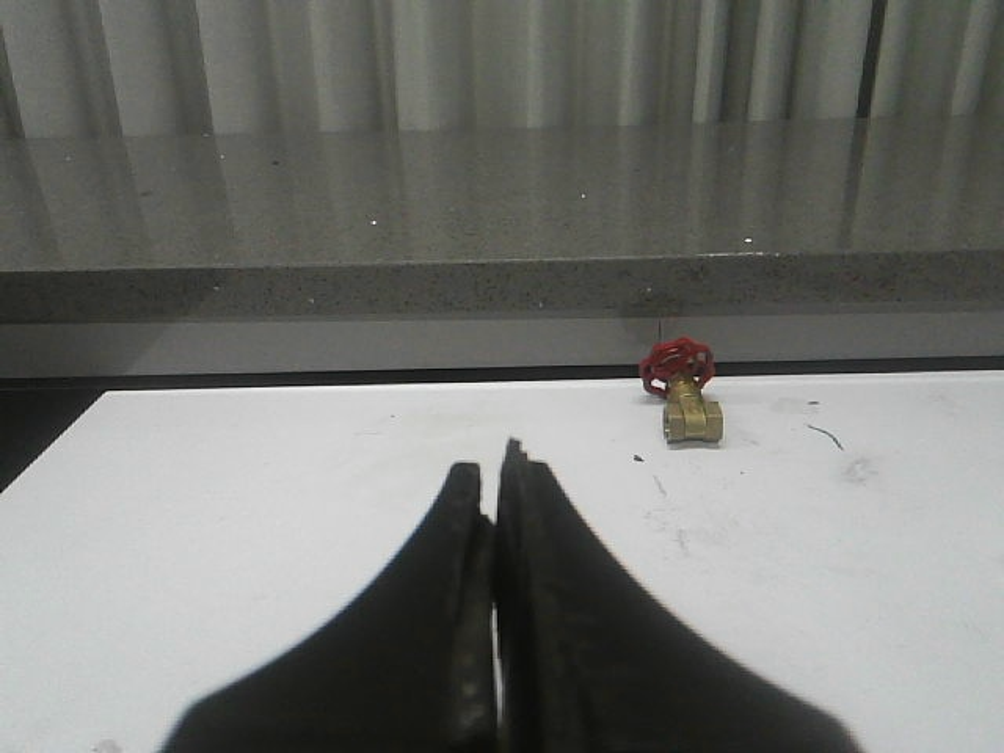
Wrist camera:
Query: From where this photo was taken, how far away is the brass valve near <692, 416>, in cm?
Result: 48.2 cm.
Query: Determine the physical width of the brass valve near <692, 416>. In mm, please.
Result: 33 mm.
